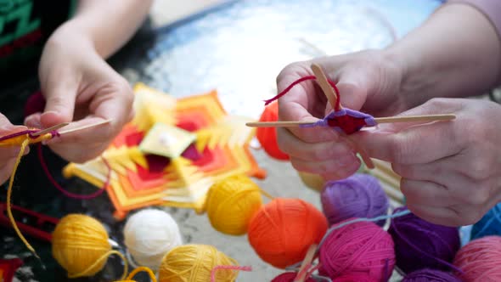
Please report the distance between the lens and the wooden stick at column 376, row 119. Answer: The wooden stick at column 376, row 119 sits 52.1 centimetres from the camera.
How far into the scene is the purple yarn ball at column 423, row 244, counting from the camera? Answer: The purple yarn ball at column 423, row 244 is at a depth of 60.6 centimetres.
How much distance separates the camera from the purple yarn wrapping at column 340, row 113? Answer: The purple yarn wrapping at column 340, row 113 appears at a camera distance of 53.2 centimetres.
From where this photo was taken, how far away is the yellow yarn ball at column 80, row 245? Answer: The yellow yarn ball at column 80, row 245 is at a depth of 60.2 centimetres.
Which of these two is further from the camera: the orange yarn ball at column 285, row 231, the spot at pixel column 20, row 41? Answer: Of the orange yarn ball at column 285, row 231 and the spot at pixel column 20, row 41, the more remote from the camera is the spot at pixel column 20, row 41.
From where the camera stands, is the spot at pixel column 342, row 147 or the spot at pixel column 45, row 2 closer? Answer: For the spot at pixel column 342, row 147 versus the spot at pixel column 45, row 2, closer to the camera is the spot at pixel column 342, row 147.
